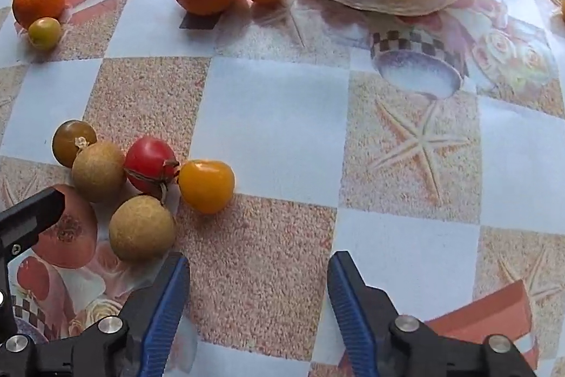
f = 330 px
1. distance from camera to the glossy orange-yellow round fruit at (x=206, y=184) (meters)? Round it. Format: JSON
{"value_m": 0.12}
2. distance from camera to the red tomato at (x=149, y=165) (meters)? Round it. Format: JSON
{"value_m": 0.13}
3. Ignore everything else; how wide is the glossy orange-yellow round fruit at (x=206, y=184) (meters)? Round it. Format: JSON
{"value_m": 0.02}
